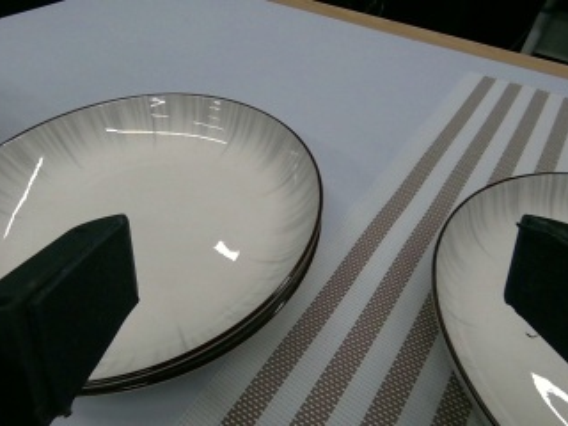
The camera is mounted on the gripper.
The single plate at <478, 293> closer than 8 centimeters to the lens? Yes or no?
no

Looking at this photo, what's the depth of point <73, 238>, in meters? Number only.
0.074

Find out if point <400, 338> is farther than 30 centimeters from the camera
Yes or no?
no

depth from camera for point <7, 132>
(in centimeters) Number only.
28.7

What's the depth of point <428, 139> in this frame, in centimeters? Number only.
28.4

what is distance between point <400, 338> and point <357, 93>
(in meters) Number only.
0.224

